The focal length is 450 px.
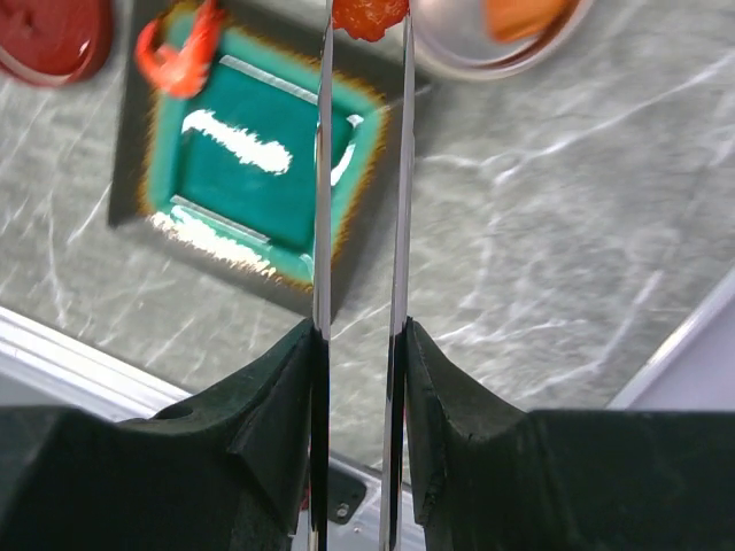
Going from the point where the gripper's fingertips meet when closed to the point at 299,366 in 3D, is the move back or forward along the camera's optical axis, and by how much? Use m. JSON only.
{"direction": "back", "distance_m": 0.042}

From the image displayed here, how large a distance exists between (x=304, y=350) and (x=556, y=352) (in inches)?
12.61

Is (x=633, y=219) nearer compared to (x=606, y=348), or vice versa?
(x=633, y=219)

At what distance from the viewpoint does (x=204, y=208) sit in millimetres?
363

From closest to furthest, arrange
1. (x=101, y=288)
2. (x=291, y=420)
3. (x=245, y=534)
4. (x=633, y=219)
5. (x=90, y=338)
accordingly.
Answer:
(x=245, y=534), (x=291, y=420), (x=633, y=219), (x=101, y=288), (x=90, y=338)

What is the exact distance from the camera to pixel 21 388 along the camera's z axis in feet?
1.647

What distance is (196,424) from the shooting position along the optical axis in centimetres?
6.7

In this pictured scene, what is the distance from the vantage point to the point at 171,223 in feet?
1.210

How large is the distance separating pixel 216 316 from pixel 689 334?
0.405m

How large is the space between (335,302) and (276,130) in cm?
13.9

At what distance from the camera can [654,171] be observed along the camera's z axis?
0.311 m

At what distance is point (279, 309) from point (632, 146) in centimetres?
30.5

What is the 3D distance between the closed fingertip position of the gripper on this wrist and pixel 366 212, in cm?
19.1

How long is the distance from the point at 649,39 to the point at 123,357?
20.60 inches

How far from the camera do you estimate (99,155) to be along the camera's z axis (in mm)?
371

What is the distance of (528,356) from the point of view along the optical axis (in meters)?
0.388

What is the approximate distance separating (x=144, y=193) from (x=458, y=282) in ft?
0.866

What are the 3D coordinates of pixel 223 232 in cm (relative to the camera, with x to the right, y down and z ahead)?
(-12.4, -3.3, 36.8)

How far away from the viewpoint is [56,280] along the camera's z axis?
43.3 cm

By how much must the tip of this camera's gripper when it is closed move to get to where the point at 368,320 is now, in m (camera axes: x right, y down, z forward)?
(-0.002, 0.023, 0.248)

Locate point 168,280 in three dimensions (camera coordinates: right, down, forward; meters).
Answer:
(-0.190, 0.007, 0.412)

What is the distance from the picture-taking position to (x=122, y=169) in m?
0.349

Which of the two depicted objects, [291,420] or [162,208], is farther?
[162,208]

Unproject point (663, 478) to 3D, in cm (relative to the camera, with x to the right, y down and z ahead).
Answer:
(2.0, 1.4, 3.1)

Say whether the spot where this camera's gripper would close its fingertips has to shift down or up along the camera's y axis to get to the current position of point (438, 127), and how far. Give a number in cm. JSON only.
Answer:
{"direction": "up", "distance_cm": 12.2}

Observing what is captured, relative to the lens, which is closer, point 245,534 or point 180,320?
point 245,534

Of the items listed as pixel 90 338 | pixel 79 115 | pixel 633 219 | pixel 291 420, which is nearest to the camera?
pixel 291 420
